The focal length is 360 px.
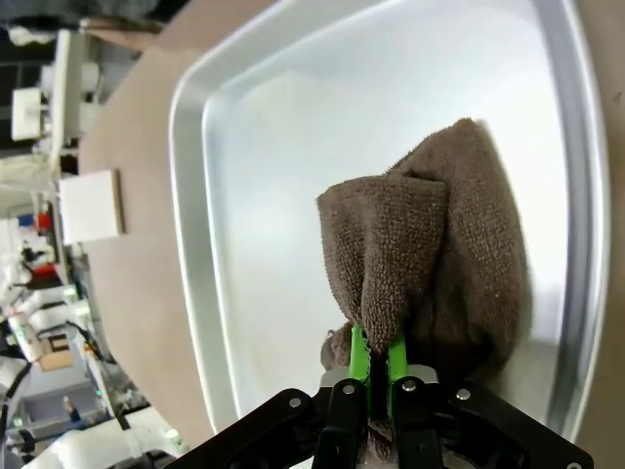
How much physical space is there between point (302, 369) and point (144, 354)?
0.444m

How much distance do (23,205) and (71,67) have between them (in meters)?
4.298

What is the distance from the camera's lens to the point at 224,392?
1.027 ft

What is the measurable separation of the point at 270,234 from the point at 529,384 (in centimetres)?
17.9

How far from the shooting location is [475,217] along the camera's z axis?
0.114 metres

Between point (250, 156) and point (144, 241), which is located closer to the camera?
point (250, 156)

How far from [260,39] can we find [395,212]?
0.503ft

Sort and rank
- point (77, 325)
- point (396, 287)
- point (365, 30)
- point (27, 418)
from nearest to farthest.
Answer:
point (396, 287)
point (365, 30)
point (77, 325)
point (27, 418)

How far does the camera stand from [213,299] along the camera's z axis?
0.305m

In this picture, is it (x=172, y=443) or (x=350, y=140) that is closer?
(x=350, y=140)

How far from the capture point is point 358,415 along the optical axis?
86mm

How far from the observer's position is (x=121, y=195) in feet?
1.644

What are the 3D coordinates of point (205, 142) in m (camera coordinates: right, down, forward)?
(-0.087, -0.087, 0.286)

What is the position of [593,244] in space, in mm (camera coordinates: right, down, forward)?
(105, 0, 102)

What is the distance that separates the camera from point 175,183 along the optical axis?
28.4 centimetres

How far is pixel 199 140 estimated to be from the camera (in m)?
0.287

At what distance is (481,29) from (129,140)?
464 millimetres

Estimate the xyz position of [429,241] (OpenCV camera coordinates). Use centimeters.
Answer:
(4.2, -0.1, 11.7)

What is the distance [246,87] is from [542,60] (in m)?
0.192

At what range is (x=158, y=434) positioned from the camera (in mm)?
740

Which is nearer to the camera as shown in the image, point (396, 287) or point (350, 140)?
point (396, 287)

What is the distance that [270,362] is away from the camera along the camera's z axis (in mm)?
264

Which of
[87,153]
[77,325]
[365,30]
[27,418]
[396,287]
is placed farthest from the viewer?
[27,418]
